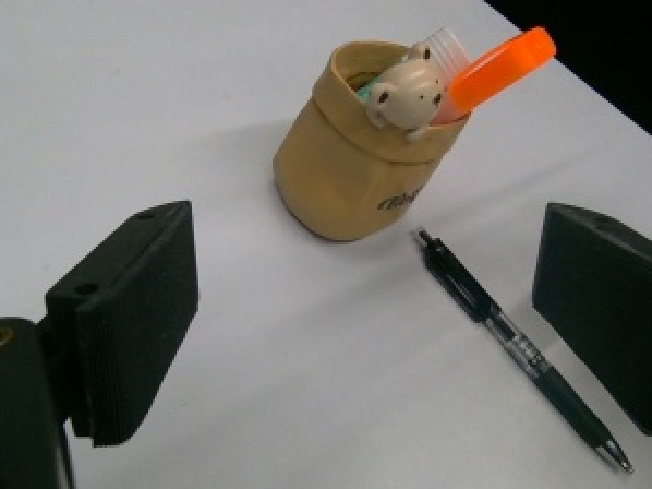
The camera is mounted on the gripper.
**Using the tan pen holder at <354, 171> as the anchor, say whether the orange highlighter at <517, 57> is right or left of it in the image.**
Right

**In this gripper camera view, is the orange highlighter at <517, 57> too wide to fit between fingers that open to 1 in?**
Nope

**Which vertical direction in the frame gets the orange highlighter at <517, 57> over to the tan pen holder at <354, 171>?**
Down

